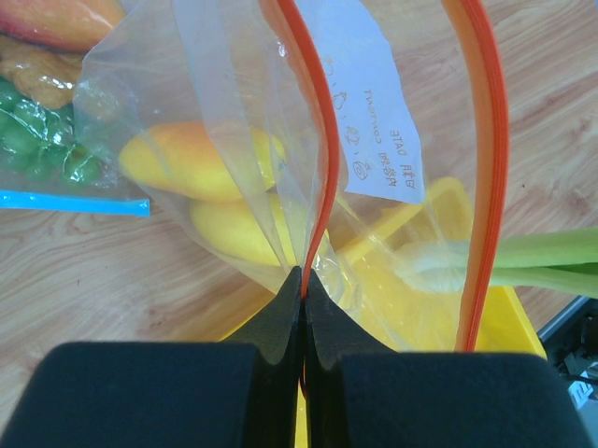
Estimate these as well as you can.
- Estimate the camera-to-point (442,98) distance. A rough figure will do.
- 41cm
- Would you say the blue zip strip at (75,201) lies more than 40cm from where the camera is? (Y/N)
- N
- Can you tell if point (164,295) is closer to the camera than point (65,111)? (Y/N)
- N
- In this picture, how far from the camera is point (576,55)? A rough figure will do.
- 49cm
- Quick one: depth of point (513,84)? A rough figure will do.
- 45cm
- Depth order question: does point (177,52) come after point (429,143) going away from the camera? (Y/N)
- N
